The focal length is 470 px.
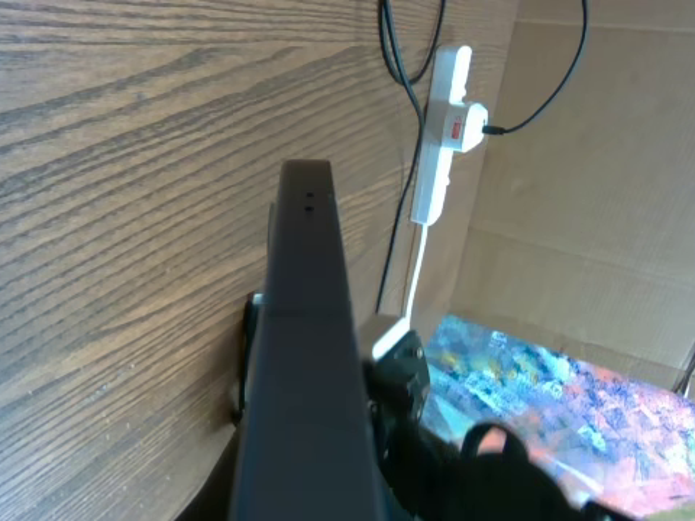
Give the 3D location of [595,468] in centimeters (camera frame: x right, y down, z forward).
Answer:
(53.3, 44.9, 106.1)

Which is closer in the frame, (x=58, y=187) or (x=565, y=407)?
(x=58, y=187)

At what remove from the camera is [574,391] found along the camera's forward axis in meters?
1.029

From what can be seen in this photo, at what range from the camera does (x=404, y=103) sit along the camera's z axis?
0.469 meters

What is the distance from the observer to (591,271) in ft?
2.983

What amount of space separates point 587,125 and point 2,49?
873 millimetres

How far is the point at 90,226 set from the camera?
0.616ft

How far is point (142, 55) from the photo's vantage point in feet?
0.617

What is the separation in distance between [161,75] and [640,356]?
3.265 ft

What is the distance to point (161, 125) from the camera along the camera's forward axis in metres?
0.207

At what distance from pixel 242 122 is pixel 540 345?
916 millimetres

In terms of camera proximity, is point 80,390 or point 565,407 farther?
point 565,407

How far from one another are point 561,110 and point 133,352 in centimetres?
82.9

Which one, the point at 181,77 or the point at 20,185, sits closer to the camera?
the point at 20,185

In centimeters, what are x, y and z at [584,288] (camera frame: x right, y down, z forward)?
(44.2, 5.3, 92.6)

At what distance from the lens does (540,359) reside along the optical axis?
3.417ft

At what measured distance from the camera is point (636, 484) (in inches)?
40.52
